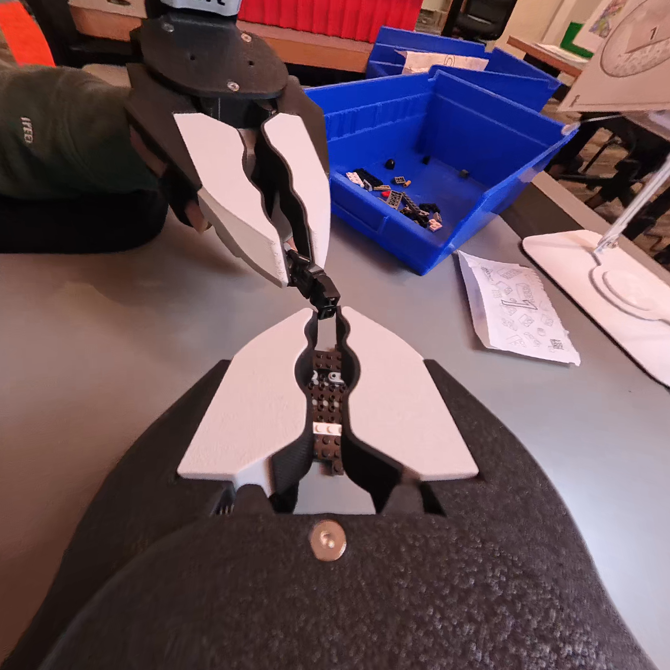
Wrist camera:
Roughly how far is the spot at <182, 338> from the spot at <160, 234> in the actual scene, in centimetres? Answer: Best guess: 12.6 cm.
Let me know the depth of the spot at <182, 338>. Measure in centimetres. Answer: It's 22.7 cm away.
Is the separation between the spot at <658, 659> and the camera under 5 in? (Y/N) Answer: N
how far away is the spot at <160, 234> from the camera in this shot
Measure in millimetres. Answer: I'd estimate 284 mm.
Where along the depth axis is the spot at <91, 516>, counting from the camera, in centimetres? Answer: Roughly 5.6 cm from the viewpoint.
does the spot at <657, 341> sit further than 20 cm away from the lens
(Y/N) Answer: Y
